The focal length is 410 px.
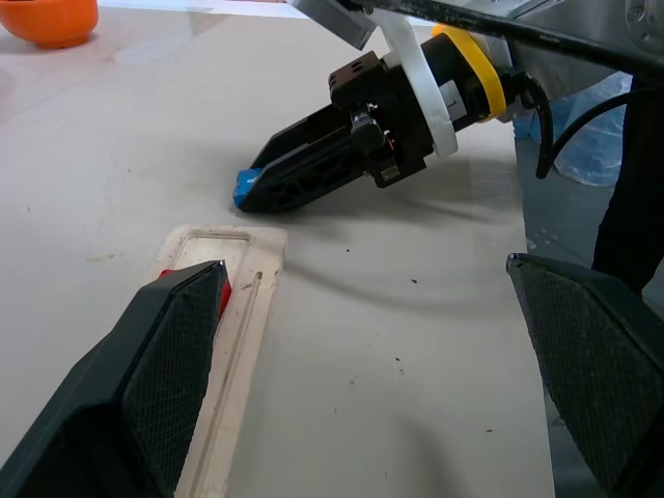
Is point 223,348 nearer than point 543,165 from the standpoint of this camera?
Yes

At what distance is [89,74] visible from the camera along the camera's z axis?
405 millimetres

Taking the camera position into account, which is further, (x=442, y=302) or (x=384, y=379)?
(x=442, y=302)

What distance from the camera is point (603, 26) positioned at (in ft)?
0.571

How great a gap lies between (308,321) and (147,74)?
0.351 meters

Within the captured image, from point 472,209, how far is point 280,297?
0.398 ft

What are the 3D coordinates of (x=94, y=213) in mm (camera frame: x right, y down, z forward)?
(-136, -21, 231)

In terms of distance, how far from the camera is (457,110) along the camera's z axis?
0.194 metres

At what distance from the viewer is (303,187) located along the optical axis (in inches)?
8.41

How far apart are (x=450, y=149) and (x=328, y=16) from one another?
8.4 cm

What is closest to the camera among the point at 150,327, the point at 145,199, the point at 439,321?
the point at 150,327

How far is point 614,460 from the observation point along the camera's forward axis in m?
0.065

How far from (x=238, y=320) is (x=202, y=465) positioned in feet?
0.189

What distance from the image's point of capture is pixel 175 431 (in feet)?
0.234

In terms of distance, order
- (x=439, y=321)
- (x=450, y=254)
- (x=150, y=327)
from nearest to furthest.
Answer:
1. (x=150, y=327)
2. (x=439, y=321)
3. (x=450, y=254)

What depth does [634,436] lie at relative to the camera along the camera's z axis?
61mm

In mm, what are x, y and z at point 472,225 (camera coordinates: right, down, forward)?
(74, -13, 222)

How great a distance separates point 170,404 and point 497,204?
213 mm

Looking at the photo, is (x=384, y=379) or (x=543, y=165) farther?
(x=543, y=165)

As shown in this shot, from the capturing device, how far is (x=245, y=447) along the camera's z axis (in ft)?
0.439

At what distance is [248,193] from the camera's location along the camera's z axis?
0.720ft

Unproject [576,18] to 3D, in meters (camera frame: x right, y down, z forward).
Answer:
(0.104, -0.100, 0.175)

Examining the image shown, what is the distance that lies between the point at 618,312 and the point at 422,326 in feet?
0.351
